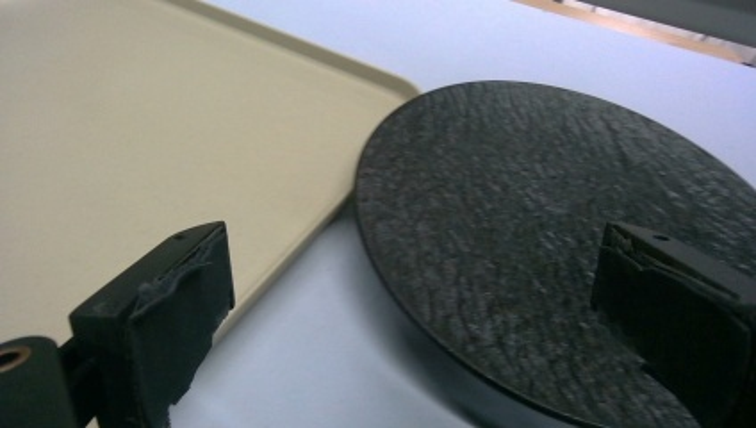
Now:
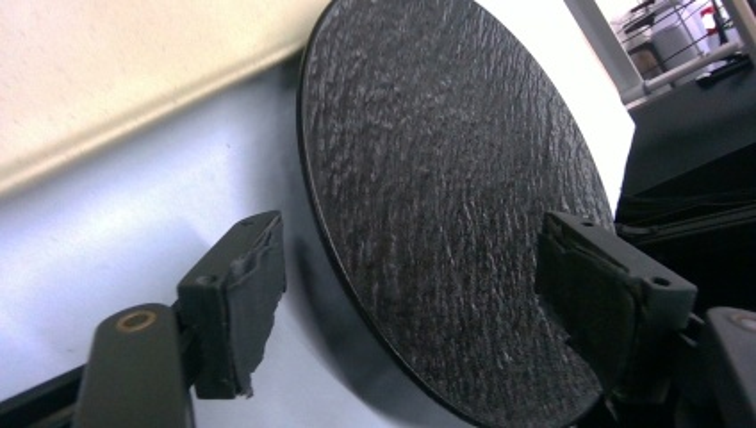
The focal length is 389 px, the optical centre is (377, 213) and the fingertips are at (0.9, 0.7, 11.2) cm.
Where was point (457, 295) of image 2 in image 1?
[557, 320]
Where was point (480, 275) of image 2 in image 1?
[583, 294]
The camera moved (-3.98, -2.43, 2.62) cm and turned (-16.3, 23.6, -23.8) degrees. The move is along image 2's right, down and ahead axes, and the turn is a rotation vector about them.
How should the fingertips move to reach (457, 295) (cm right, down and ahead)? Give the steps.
Match in image 1: (557, 320)
Lens distortion: small
With the camera's turn undone = (557, 320) rotated by (16.3, -23.6, 23.8) degrees = (356, 229)
Shift in x = 356 − 457 = -101 px
Pixels from centre = 356 − 377 = -21 px
Depth = (focal length × move right − pixels from centre × move ahead) ÷ shift = (389 × (-3.98) − (-21) × 2.62) ÷ (-101) = (-1548.22 − (-55.02)) ÷ (-101) = -1493.2 ÷ (-101) = 14.8 cm
Right of the camera = (x − centre x) × depth ÷ focal length = (457 − 377) × 14.8 ÷ 389 = 3.0 cm
Down from the camera = (y − centre y) × depth ÷ focal length = (295 − 213) × 14.8 ÷ 389 = 3.1 cm
From the fingertips = (right, down, depth) − fingertips = (3.0, 3.1, 14.8) − (0.9, 0.7, 11.2) = (2.1, 2.4, 3.6) cm
Would the fingertips close on that exact spot? no
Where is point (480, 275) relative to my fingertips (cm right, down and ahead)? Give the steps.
Match in image 1: (583, 294)
Lens distortion: small
With the camera's turn undone = (583, 294) rotated by (16.3, -23.6, 23.8) degrees = (385, 216)
Shift in x = 385 − 480 = -95 px
Pixels from centre = 385 − 377 = 8 px
Depth = (focal length × move right − pixels from centre × move ahead) ÷ shift = (389 × (-3.98) − 8 × 2.62) ÷ (-95) = (-1548.22 − 20.96) ÷ (-95) = -1569.18 ÷ (-95) = 16.5 cm
Right of the camera = (x − centre x) × depth ÷ focal length = (480 − 377) × 16.5 ÷ 389 = 4.4 cm
Down from the camera = (y − centre y) × depth ÷ focal length = (275 − 213) × 16.5 ÷ 389 = 2.6 cm
From the fingertips = (right, down, depth) − fingertips = (4.4, 2.6, 16.5) − (0.9, 0.7, 11.2) = (3.5, 1.9, 5.3) cm
Would the fingertips close on that exact spot? no
